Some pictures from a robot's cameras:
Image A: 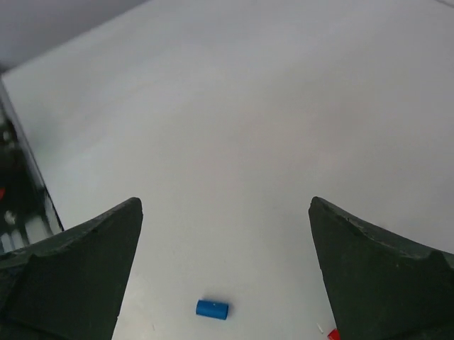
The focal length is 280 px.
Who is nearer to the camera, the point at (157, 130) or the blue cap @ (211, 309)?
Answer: blue cap @ (211, 309)
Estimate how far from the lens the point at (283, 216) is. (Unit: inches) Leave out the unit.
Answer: 12.8
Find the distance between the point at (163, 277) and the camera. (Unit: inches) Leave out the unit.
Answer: 12.1
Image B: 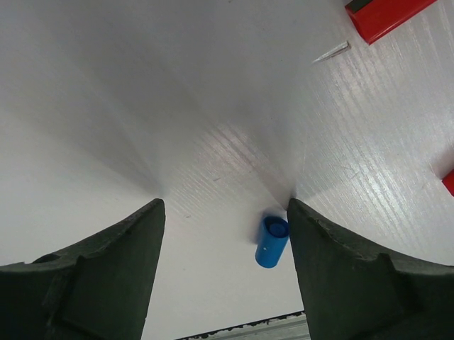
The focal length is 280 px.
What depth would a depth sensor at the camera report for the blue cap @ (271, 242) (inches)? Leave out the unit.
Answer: 6.2
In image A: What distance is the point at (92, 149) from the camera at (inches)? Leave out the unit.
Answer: 16.1
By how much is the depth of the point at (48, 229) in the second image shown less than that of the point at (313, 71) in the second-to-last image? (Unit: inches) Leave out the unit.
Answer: 9.6
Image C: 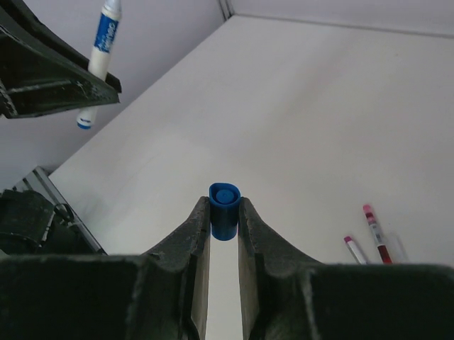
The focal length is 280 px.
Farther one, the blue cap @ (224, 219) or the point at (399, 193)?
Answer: point at (399, 193)
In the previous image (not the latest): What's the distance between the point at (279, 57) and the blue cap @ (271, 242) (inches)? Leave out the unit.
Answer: 3.9
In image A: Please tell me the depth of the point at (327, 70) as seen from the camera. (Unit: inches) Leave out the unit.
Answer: 16.9
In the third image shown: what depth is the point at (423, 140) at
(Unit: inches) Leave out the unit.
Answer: 16.3
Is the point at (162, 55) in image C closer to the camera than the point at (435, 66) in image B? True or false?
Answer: False
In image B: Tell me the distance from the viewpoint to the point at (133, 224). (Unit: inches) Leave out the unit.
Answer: 4.1
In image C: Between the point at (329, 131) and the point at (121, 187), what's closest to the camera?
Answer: point at (329, 131)
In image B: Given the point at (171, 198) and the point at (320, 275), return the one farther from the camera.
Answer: point at (171, 198)
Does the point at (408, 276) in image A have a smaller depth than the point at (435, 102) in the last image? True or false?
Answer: True
